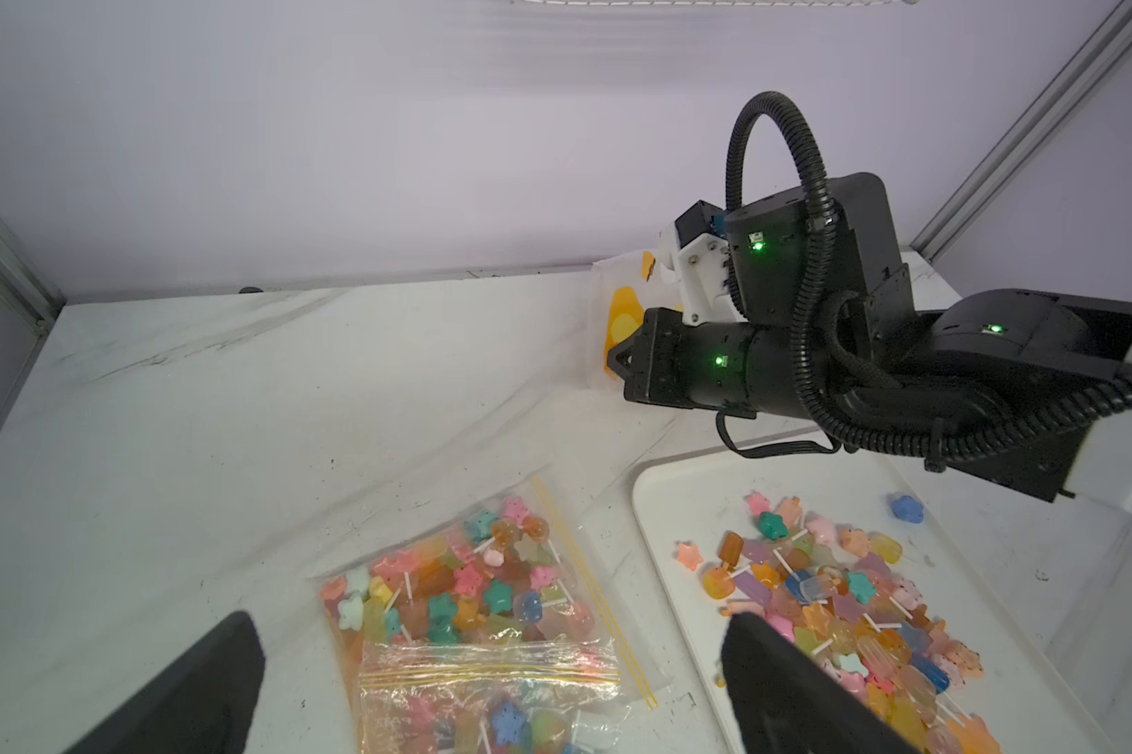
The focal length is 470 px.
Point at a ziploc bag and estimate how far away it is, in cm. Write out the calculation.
Position in the image: (492, 721)
Endpoints: (359, 719), (622, 719)
Apparent span = 622 - 359 = 263 px
Actual span: about 17.8 cm
Depth = focal length * actual span / apparent span = 470 * 17.8 / 263 = 31.8 cm
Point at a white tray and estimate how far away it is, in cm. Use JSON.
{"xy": [691, 493], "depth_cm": 43.0}
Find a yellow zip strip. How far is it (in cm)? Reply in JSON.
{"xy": [543, 493], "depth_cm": 42.0}
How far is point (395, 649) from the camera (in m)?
0.32
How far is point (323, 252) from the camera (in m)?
0.54
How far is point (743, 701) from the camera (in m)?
0.09
